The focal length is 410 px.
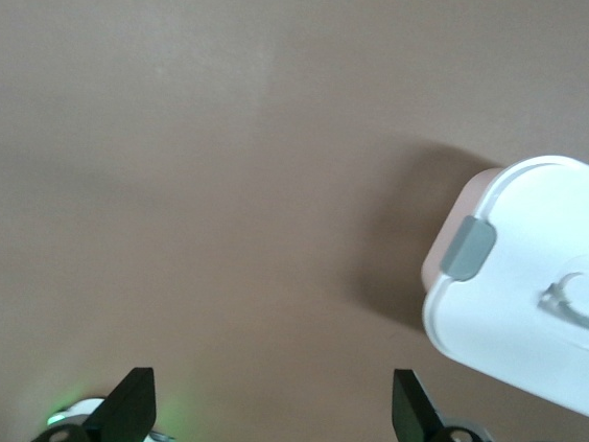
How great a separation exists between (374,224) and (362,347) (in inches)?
7.56

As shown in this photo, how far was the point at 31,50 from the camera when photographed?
21.35 inches

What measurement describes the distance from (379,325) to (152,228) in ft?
1.19

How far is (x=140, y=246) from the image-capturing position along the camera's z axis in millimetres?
594

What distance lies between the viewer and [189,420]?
25.83 inches

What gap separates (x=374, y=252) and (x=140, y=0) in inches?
17.64

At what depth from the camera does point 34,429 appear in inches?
26.88

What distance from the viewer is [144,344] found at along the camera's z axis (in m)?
0.63

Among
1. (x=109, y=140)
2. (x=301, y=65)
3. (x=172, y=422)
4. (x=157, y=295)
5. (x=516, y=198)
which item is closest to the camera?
(x=516, y=198)

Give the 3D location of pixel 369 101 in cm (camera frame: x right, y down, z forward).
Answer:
(9.7, -15.3, 52.7)

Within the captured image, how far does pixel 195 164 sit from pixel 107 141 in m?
0.13

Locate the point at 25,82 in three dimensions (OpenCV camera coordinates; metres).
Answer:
(-0.362, -0.187, 0.552)

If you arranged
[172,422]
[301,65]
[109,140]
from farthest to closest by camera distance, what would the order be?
[172,422]
[109,140]
[301,65]

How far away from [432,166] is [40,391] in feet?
2.35

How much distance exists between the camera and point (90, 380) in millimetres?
652

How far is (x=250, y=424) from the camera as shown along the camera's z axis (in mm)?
650

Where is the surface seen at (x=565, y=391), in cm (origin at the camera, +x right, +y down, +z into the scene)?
(30.7, 19.3, 44.4)

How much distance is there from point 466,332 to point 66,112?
0.58m

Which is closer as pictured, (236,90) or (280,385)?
(236,90)

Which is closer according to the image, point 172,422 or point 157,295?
point 157,295

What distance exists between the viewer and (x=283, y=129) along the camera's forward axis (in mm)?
542

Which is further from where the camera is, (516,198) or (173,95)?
(173,95)

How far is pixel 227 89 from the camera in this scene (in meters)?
0.54
